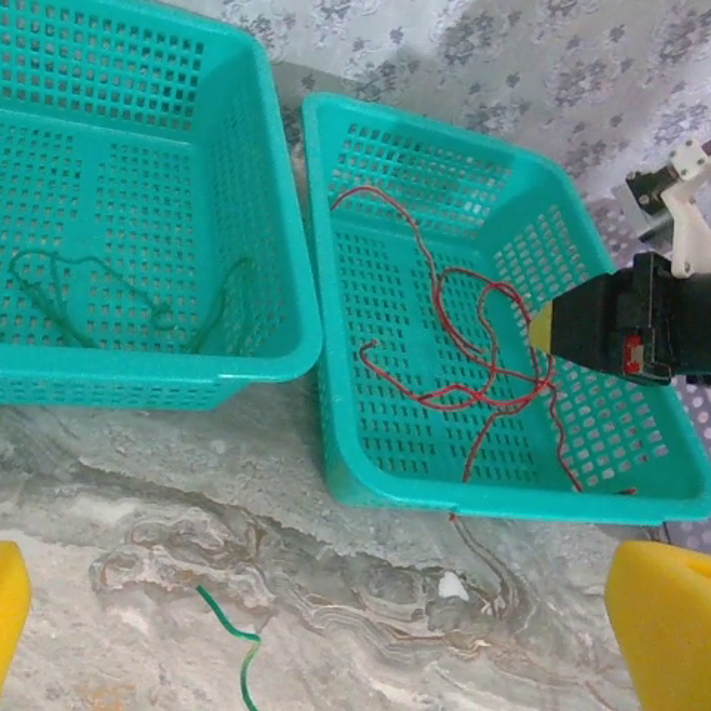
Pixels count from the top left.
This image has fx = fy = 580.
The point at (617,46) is 20 centimetres above the table.
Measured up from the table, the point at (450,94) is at 11 centimetres.
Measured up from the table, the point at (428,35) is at 15 centimetres.
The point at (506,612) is 0 centimetres above the table.
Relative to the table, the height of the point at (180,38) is 9 centimetres.
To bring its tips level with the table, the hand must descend 26 centimetres.
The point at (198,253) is 0 centimetres above the table.
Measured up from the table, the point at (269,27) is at 11 centimetres.
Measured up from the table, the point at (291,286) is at 10 centimetres.
